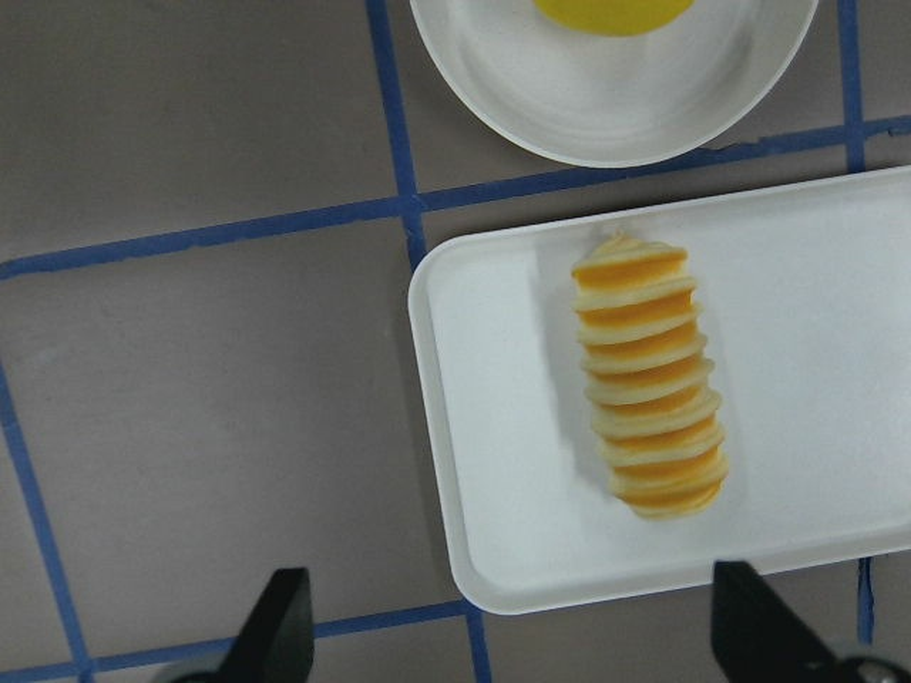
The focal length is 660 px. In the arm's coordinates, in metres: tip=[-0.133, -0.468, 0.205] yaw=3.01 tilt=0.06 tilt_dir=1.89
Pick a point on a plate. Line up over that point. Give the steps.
Plate: pixel (580, 98)
Where the gripper would land: (471, 392)
Error right in the image ≈ 0.057 m
Error up in the image ≈ 0.154 m
Image right, in the arm's axes = (cos(yaw), sin(yaw)) = (cos(3.01), sin(3.01)) = (-0.991, 0.131)
Image up, in the arm's axes = (-sin(yaw), cos(yaw)) = (-0.131, -0.991)
Move = error right * image right + error up * image up = 0.057 * (-0.991, 0.131) + 0.154 * (-0.131, -0.991) = (-0.077, -0.145) m
New position = tip + move = (-0.133, -0.468) + (-0.077, -0.145) = (-0.210, -0.613) m
Length of the move = sqrt((-0.077)^2 + (-0.145)^2) = 0.164 m
Lined up already (within 0.02 m)? 0.164 >= 0.02, so no
